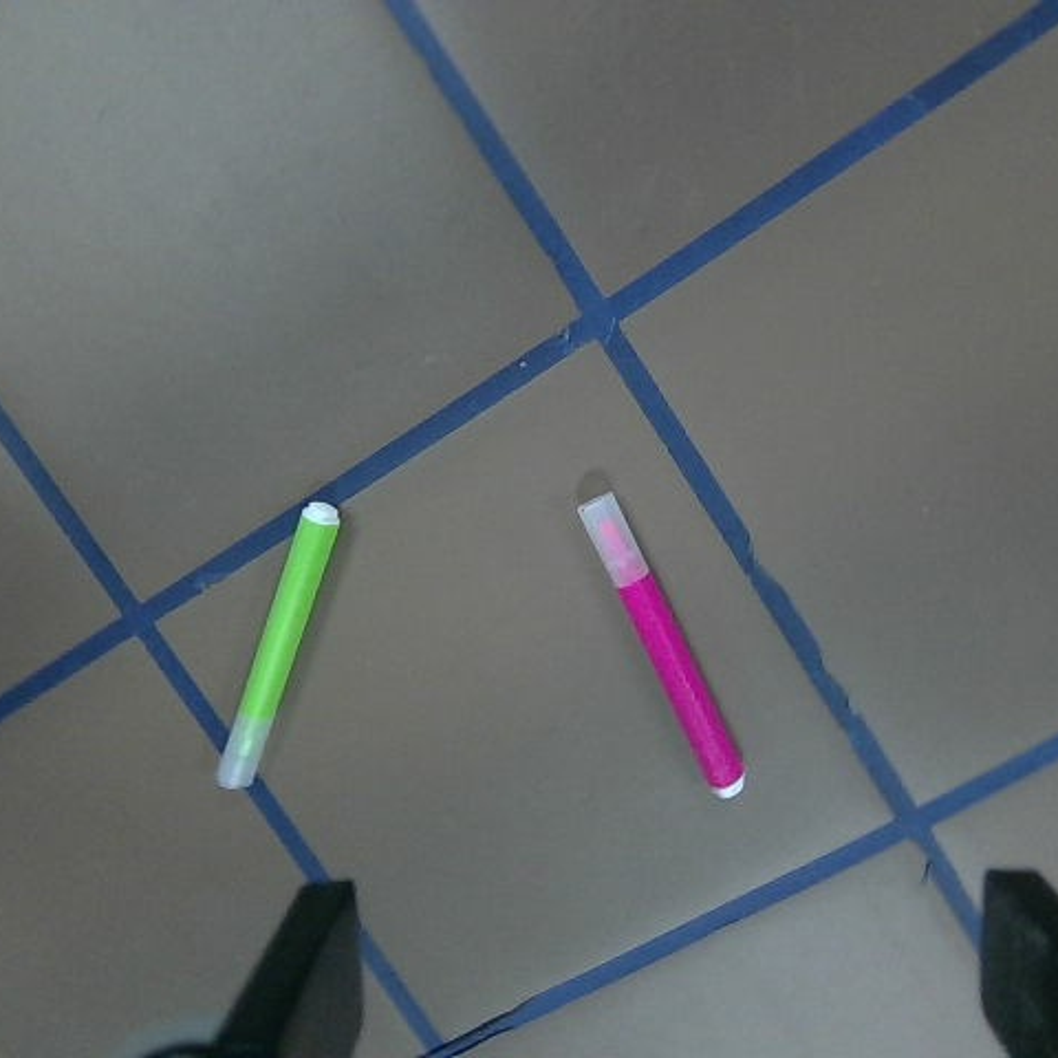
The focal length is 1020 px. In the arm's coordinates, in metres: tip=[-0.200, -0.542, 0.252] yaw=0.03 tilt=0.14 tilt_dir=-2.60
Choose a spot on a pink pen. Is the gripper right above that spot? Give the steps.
Pink pen: at (719, 759)
Spot straight below the gripper: (698, 571)
Gap right in the picture ≈ 0.008 m
Gap up in the picture ≈ -0.076 m
Picture right, in the arm's axes = (cos(yaw), sin(yaw)) = (cos(0.03), sin(0.03)) = (1.000, 0.030)
Picture up, in the arm's axes = (-sin(yaw), cos(yaw)) = (-0.030, 1.000)
Move = gap right × picture right + gap up × picture up = 0.008 × (1.000, 0.030) + (-0.076) × (-0.030, 1.000) = (0.010, -0.076) m
Goal = tip + move = (-0.200, -0.542) + (0.010, -0.076) = (-0.190, -0.618) m
Length of the move = √(0.010² + (-0.076)²) = 0.077 m
Lined up (within 0.02 m)? 0.077 ≥ 0.02, so no
